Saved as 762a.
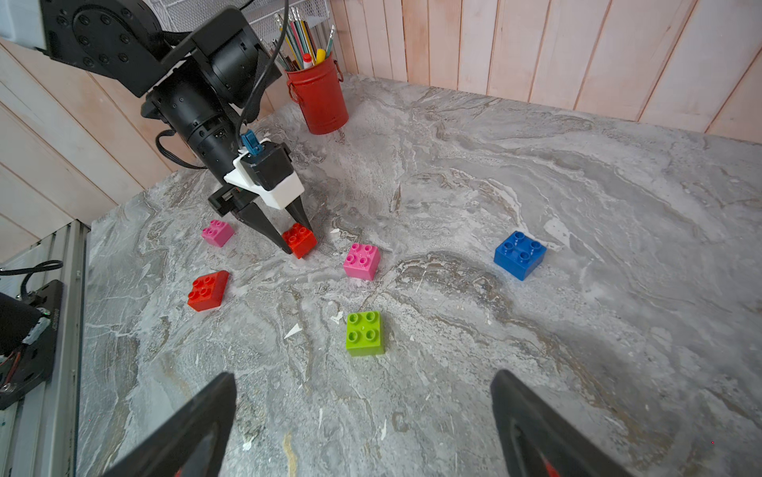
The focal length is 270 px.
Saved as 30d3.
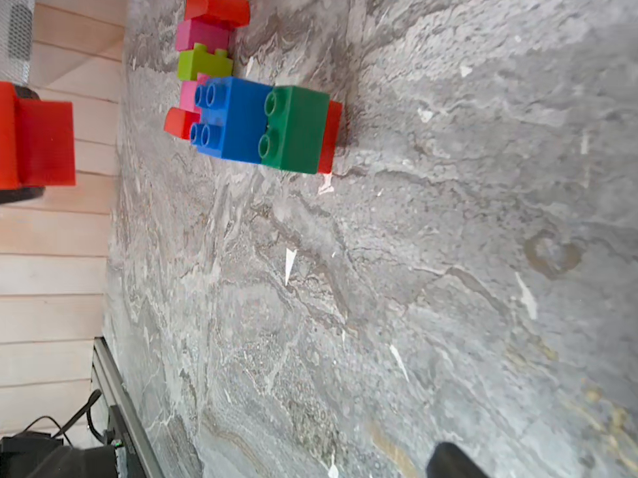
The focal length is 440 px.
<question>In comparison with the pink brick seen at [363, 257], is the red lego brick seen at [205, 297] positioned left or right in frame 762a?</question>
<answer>left</answer>
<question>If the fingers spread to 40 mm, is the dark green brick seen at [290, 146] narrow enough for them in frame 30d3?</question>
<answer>yes</answer>
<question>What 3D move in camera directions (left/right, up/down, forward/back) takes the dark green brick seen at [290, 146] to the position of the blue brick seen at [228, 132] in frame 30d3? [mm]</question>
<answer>26 mm left, 6 mm up, 3 mm forward</answer>
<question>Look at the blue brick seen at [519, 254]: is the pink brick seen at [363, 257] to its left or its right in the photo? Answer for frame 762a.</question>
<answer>left</answer>
